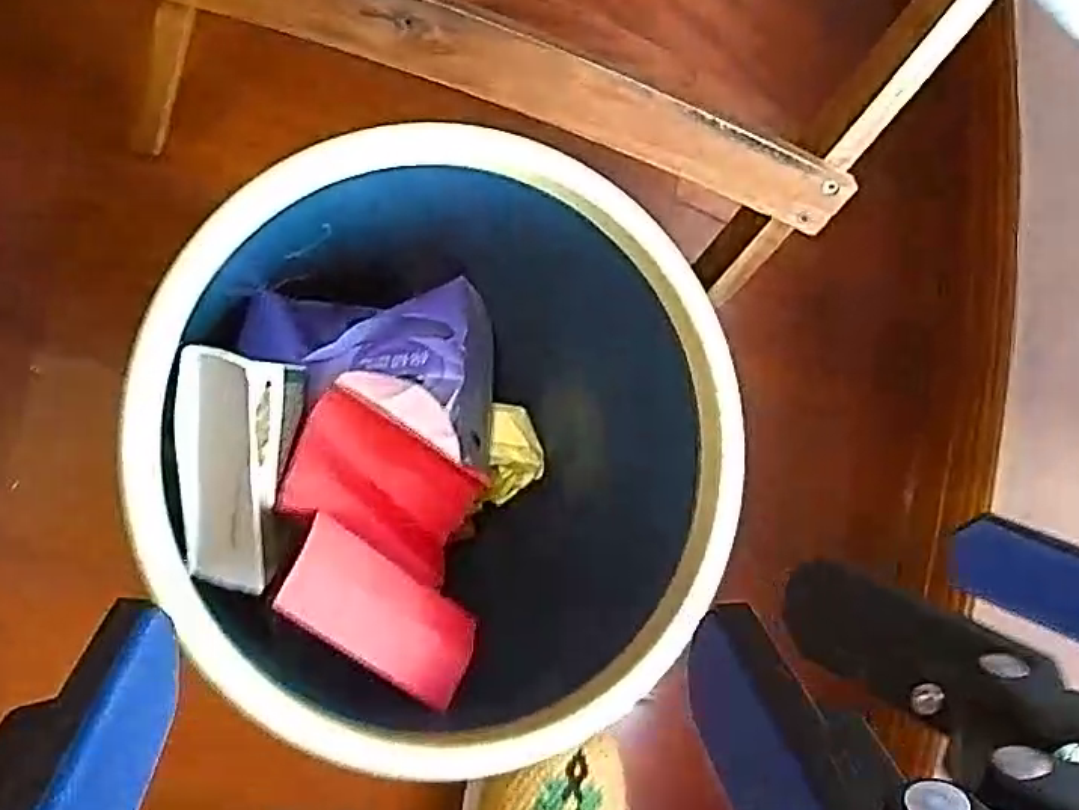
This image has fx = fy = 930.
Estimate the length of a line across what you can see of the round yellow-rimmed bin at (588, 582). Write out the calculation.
True size: about 24.7 cm
Opposite edges: (432, 124), (432, 780)
Apparent size = 780 - 124 = 656 px
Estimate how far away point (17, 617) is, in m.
0.529
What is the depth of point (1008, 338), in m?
0.715
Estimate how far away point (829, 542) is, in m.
0.733
